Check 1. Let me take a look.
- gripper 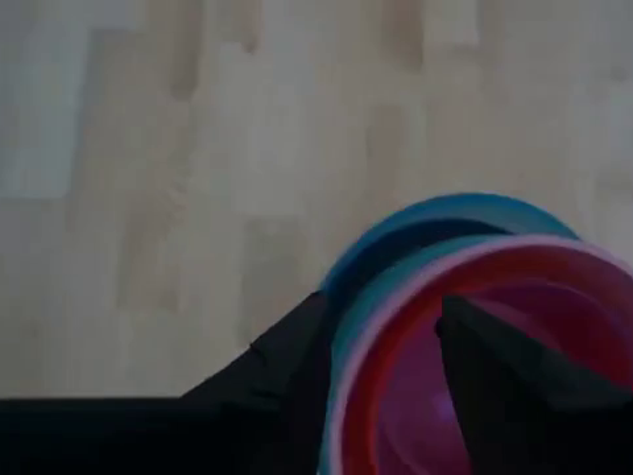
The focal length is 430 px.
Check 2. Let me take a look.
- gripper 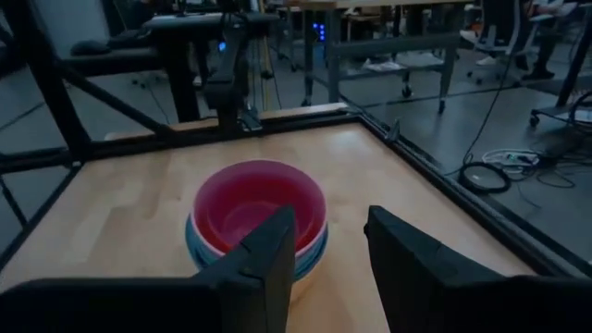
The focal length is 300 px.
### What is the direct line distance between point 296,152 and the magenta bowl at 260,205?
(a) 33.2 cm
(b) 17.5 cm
a

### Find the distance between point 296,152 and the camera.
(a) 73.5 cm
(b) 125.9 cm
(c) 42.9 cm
a

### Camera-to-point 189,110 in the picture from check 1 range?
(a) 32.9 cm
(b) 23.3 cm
a

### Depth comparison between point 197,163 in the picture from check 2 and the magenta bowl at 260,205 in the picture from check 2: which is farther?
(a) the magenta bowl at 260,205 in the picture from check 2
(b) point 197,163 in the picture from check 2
b

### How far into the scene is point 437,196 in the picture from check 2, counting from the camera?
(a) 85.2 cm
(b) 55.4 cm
b

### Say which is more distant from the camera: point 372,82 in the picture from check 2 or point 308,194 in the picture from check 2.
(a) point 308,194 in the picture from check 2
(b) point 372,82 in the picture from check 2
b

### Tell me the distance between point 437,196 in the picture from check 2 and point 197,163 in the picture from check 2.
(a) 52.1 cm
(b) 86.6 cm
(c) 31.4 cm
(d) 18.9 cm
a

